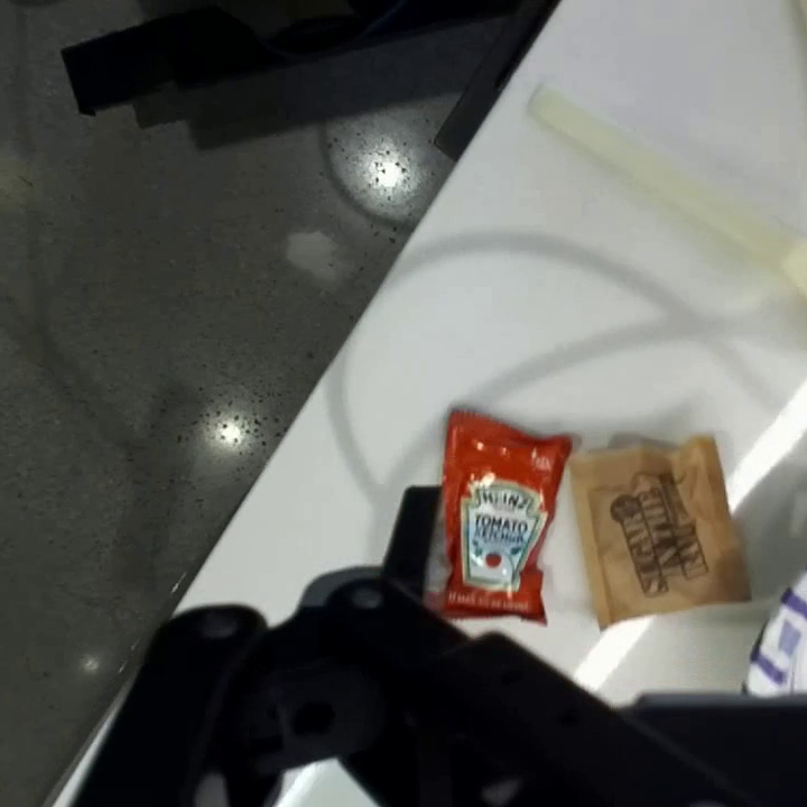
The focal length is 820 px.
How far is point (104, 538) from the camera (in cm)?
120.9
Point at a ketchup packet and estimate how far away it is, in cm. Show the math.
Position in the image: (502, 463)
Opposite edges: (482, 616), (511, 427)
Apparent span = √((511 - 482)² + (616 - 427)²) = 191 px
True span ≈ 6.3 cm
Depth = focal length × true span / apparent span = 820 × 6.3 / 191 = 27.0 cm
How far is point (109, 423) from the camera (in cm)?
116.5
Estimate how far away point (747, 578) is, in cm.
26.4
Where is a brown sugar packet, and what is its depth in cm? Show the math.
Position in the image: (651, 506)
Opposite edges: (582, 542), (728, 514)
Apparent span = √((728 - 582)² + (542 - 514)²) = 149 px
True span ≈ 4.6 cm
Depth = focal length × true span / apparent span = 820 × 4.6 / 149 = 25.3 cm
